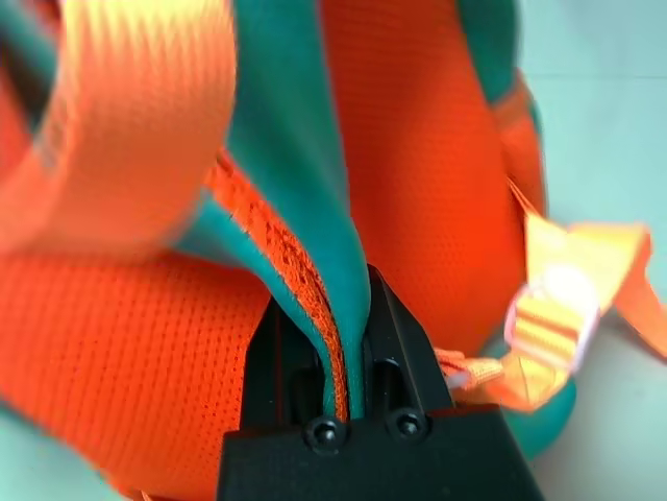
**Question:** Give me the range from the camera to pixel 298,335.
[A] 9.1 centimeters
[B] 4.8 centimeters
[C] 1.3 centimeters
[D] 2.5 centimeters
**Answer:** [A] 9.1 centimeters

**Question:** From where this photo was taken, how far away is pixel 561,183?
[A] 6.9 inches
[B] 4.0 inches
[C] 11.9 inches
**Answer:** [C] 11.9 inches

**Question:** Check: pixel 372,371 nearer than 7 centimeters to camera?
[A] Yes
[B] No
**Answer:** [B] No

